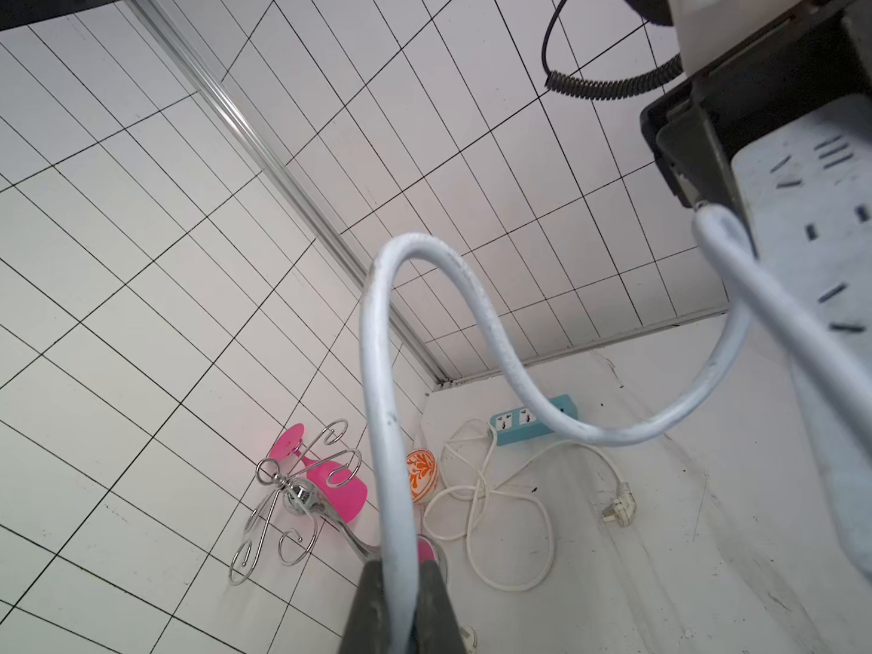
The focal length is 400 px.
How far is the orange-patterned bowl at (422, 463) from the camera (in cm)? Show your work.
True size ~ 8.6 cm
Opposite edges: (419, 449), (427, 496)
Size in the image = sqrt((427 - 419)**2 + (496 - 449)**2) = 48 px
Distance from the camera = focal length * true size / size in the image = 400 * 8.6 / 48 = 71.7 cm
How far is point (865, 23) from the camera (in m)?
0.155
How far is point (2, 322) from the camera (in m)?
0.464
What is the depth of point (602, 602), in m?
0.492
